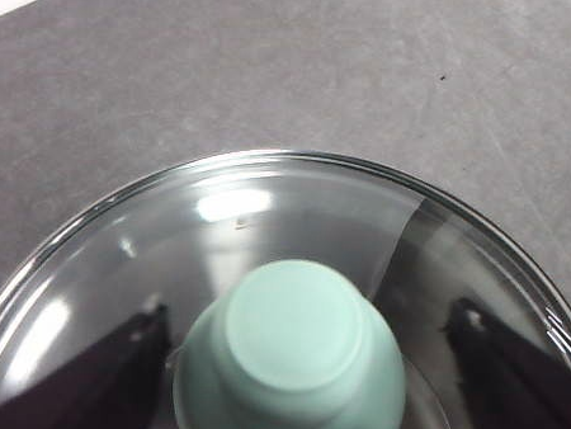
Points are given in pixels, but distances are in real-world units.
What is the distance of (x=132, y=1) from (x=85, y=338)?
0.370 metres

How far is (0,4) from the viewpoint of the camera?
45.1cm

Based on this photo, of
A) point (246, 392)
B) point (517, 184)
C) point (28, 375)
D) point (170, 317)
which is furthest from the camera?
point (517, 184)

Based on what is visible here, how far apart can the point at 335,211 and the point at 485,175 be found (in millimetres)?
211

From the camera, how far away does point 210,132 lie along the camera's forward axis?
38.6 cm

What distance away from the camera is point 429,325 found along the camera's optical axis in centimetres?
17.8

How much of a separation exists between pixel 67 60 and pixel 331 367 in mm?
383

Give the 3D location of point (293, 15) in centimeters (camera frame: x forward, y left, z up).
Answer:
(46.3, -0.7, 16.2)

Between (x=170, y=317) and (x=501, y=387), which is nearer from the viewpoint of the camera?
(x=501, y=387)

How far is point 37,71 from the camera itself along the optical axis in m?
0.416

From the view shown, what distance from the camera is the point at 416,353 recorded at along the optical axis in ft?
0.580

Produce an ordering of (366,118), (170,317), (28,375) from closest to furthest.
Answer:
(28,375) < (170,317) < (366,118)

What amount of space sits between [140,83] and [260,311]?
1.087 ft

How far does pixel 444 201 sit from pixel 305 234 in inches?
1.85

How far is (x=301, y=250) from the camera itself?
0.192 metres

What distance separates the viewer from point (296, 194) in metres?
0.194

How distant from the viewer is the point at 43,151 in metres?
0.373

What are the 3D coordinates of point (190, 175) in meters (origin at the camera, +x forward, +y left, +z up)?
(0.185, 0.030, 0.012)

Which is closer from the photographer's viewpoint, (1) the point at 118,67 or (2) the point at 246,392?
(2) the point at 246,392

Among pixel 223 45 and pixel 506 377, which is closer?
pixel 506 377

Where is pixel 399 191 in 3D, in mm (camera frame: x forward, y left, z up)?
(188, -37, 8)

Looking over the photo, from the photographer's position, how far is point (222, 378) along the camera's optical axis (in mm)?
115

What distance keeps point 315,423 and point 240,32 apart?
38.5cm
